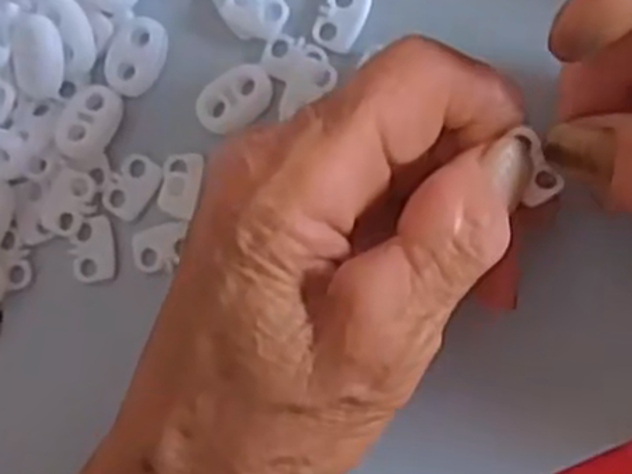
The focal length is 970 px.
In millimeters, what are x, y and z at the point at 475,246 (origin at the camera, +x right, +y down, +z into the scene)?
(32, 2, 194)

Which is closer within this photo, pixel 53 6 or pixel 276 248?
pixel 276 248

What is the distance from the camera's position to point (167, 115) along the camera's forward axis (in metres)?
0.276

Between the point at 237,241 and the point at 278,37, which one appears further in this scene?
the point at 278,37

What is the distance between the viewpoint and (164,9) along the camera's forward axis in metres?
0.280

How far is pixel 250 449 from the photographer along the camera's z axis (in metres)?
0.195

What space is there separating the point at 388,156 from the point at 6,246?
13.0 cm

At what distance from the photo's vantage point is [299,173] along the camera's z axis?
0.192 meters

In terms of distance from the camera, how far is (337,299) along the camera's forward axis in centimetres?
19.3

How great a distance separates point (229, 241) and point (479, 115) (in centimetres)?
6.1

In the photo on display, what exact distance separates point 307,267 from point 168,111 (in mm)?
96

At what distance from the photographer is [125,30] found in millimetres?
277

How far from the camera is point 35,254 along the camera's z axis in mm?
284

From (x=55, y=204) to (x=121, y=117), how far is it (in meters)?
0.031

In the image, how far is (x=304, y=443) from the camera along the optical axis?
0.639 feet

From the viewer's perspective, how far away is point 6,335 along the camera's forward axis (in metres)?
0.284

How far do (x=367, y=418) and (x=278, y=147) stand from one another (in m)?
0.057

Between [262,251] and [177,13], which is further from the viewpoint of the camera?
[177,13]

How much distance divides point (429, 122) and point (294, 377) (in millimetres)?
60

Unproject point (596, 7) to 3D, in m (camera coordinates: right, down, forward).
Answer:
(0.054, -0.045, 0.183)

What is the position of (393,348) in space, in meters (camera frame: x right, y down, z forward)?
(0.015, 0.022, 0.188)
